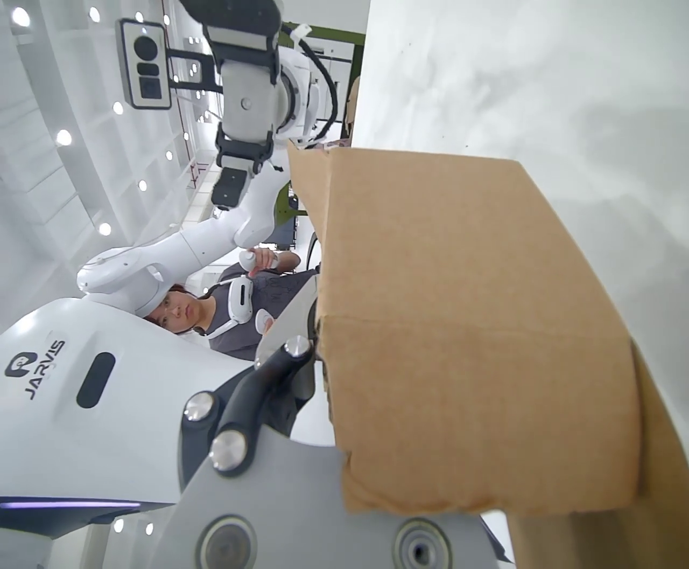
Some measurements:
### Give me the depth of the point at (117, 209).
Somewhere near 4577 millimeters.

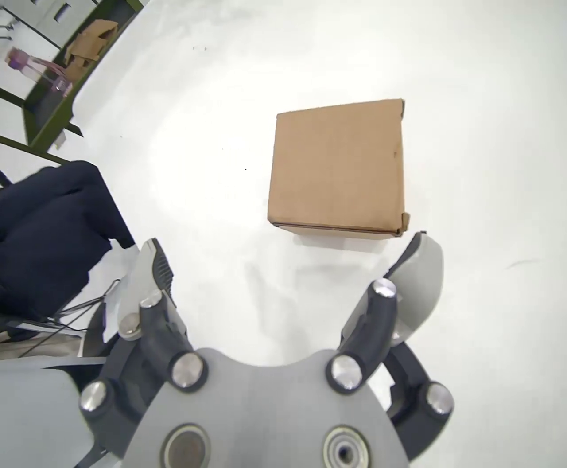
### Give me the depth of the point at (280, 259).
Somewhere near 222 millimeters.

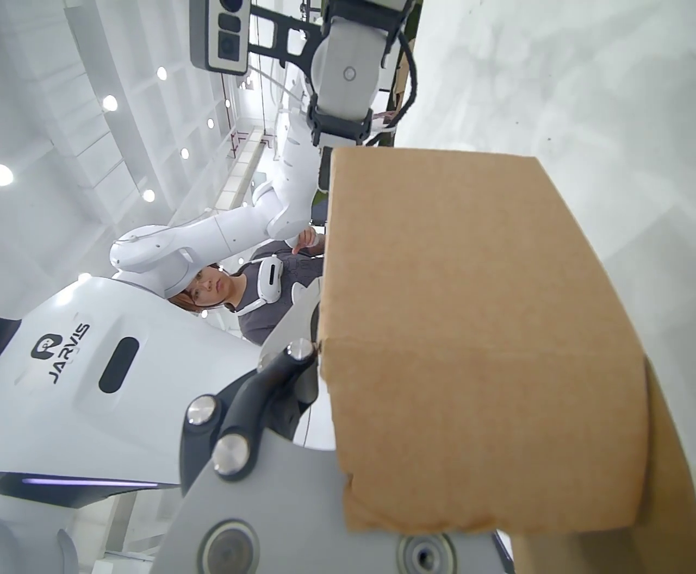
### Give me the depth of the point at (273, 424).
Somewhere near 67 millimeters.

